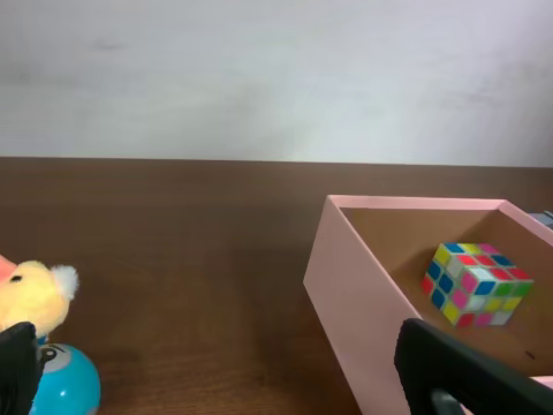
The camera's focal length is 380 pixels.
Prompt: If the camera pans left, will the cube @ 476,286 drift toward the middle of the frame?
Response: No.

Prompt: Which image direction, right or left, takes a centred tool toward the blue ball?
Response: Left.

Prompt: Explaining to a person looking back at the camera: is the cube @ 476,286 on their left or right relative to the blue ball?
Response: Left.

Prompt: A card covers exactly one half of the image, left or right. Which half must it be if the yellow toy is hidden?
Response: Left.

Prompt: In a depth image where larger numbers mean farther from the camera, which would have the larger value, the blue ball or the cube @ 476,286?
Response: The cube.

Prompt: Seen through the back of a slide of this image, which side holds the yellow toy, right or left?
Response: Right.

